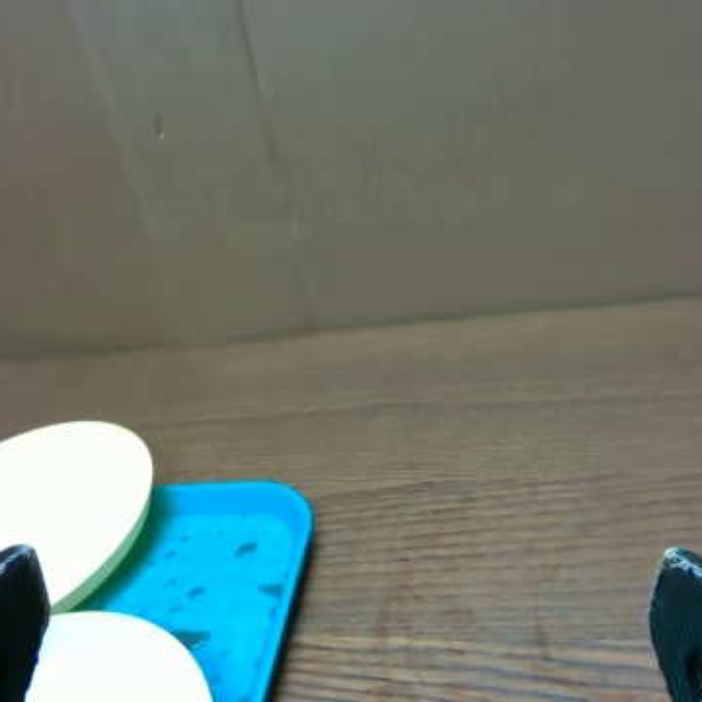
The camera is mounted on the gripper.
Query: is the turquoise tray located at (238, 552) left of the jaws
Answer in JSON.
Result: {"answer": true}
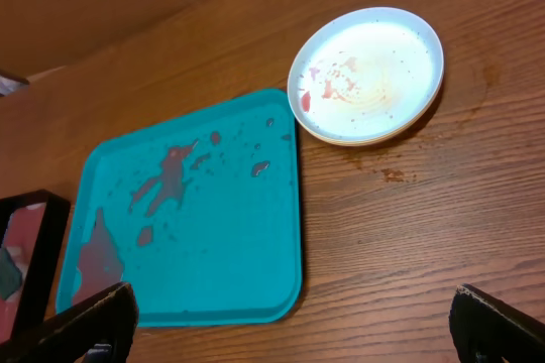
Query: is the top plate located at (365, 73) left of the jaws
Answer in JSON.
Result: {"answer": false}
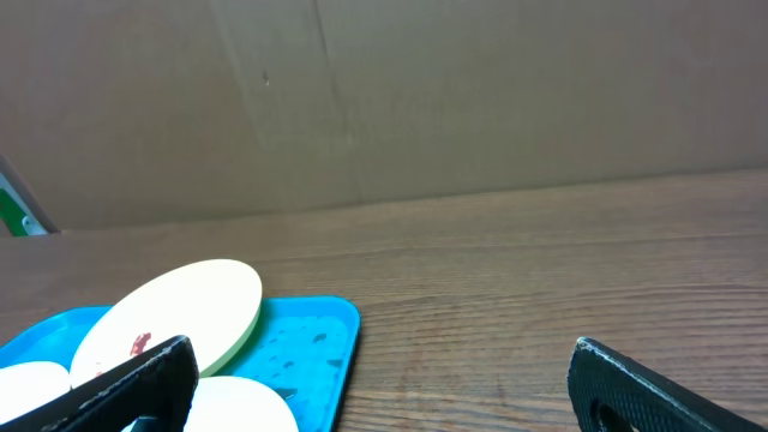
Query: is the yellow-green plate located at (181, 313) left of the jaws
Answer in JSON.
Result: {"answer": true}
